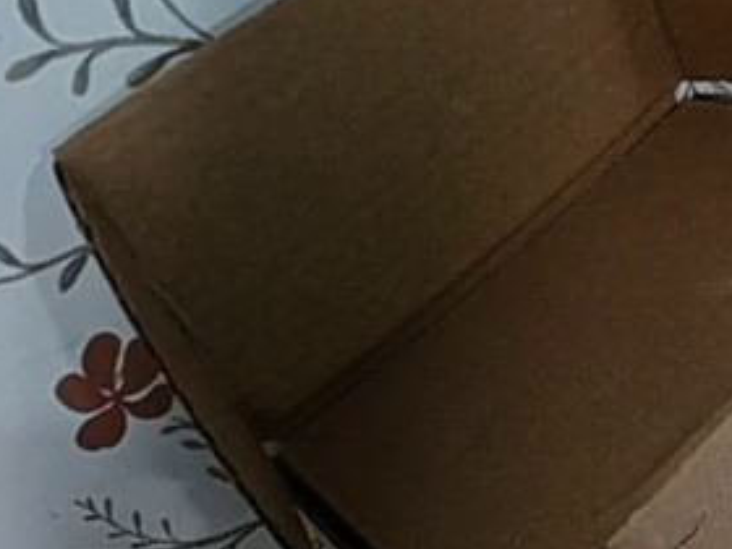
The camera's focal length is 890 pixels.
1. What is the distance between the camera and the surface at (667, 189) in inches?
about 5.8 inches
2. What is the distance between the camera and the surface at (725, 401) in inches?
about 4.2 inches
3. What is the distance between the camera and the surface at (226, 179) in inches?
about 4.9 inches
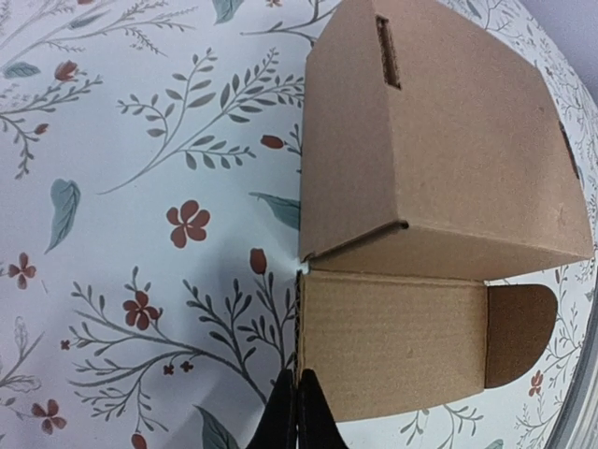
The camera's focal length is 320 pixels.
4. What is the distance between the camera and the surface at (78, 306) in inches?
about 3.6 inches
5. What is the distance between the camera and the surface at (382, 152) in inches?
about 2.8 inches
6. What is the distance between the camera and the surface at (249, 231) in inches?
about 4.6 inches
